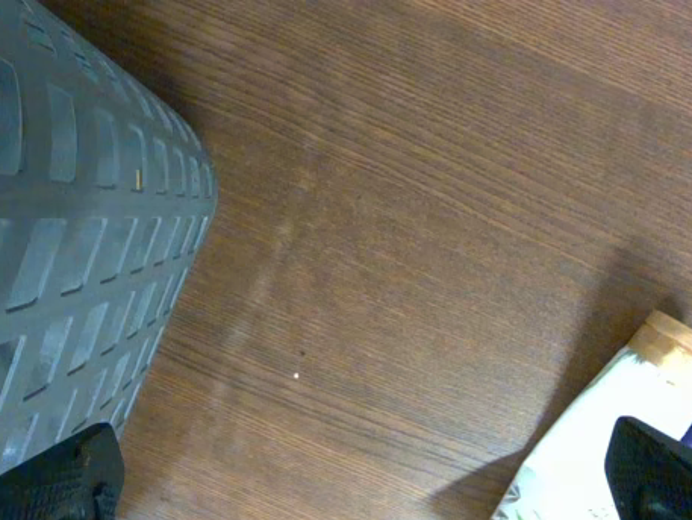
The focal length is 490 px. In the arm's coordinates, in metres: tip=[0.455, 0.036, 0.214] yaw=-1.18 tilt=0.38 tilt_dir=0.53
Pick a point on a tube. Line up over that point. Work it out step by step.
Tube: pixel (654, 385)
Going straight down, the gripper lands at: (386, 299)
Error right in the image: about 0.149 m
Error up in the image: about -0.040 m
Image right, in the arm's axes = (cos(yaw), sin(yaw)) = (cos(-1.18), sin(-1.18)) = (0.381, -0.925)
Image up, in the arm's axes = (-sin(yaw), cos(yaw)) = (0.925, 0.381)
Move = error right * image right + error up * image up = 0.149 * (0.381, -0.925) + (-0.040) * (0.925, 0.381) = (0.020, -0.153) m
Goal = tip + move = (0.455, 0.036) + (0.020, -0.153) = (0.475, -0.117) m
Length of the move = sqrt(0.020^2 + (-0.153)^2) = 0.154 m
Lined up before the move (within 0.02 m)? 0.154 >= 0.02, so no
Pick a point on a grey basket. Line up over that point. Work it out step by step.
Grey basket: pixel (49, 182)
Going straight down, the gripper lands at: (386, 299)
Error right in the image: about -0.082 m
Error up in the image: about 0.053 m
Image right, in the arm's axes = (cos(yaw), sin(yaw)) = (cos(-1.18), sin(-1.18)) = (0.381, -0.925)
Image up, in the arm's axes = (-sin(yaw), cos(yaw)) = (0.925, 0.381)
Move = error right * image right + error up * image up = -0.082 * (0.381, -0.925) + 0.053 * (0.925, 0.381) = (0.018, 0.096) m
Goal = tip + move = (0.455, 0.036) + (0.018, 0.096) = (0.473, 0.132) m
Length of the move = sqrt(0.018^2 + 0.096^2) = 0.098 m
Lined up before the move (within 0.02 m)? 0.098 >= 0.02, so no
